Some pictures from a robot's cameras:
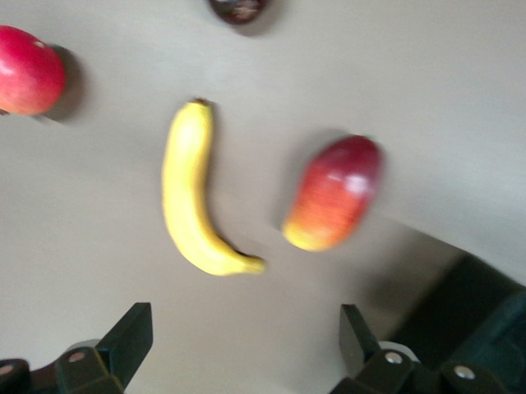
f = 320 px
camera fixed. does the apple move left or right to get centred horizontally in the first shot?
right
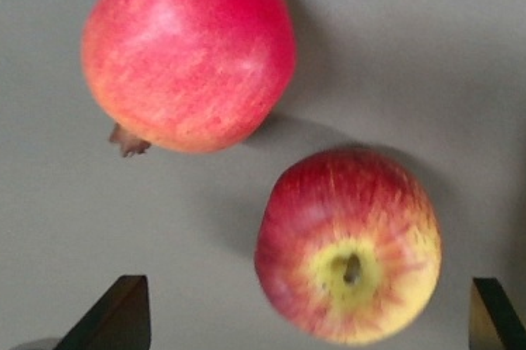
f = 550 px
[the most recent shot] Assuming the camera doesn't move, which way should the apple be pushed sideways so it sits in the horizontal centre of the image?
left
